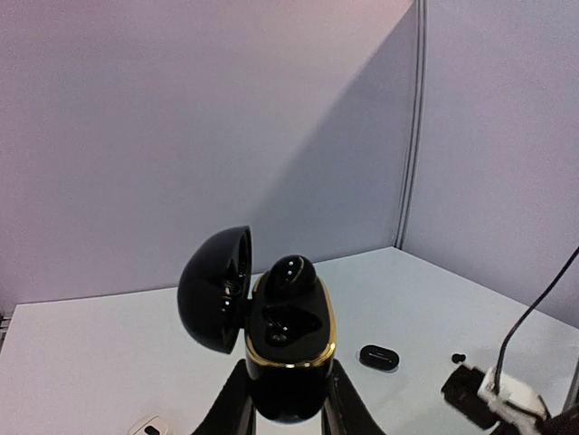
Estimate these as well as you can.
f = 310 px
point-to-point distance point (128,107)–point (84,188) (cm):
17.4
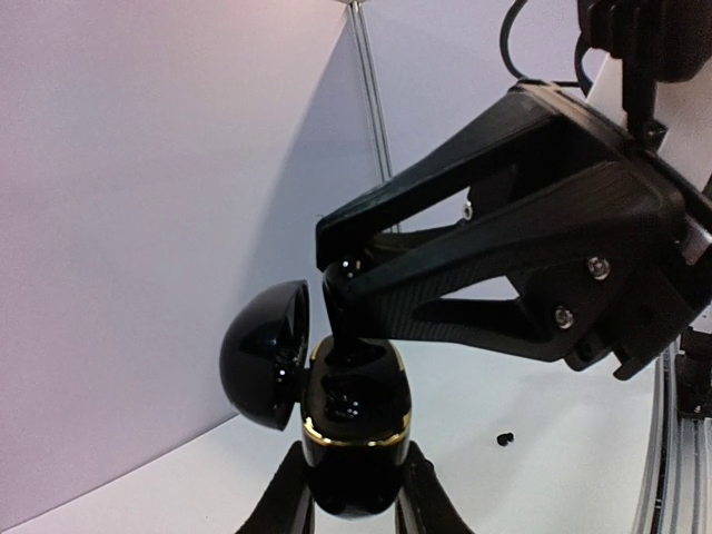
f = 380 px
point-to-point distance point (569,493)–point (401,142) (cm):
89.1
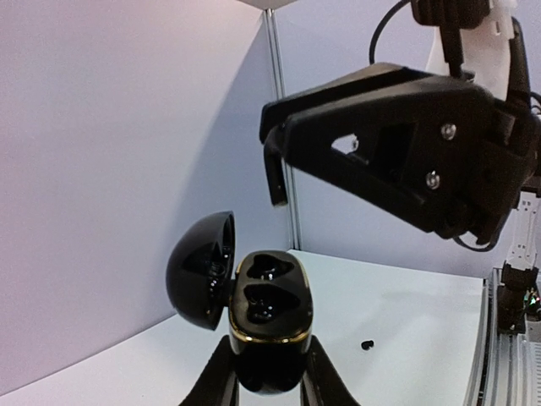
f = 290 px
point-to-point distance point (33,258)–point (505,220) (cm):
69.1
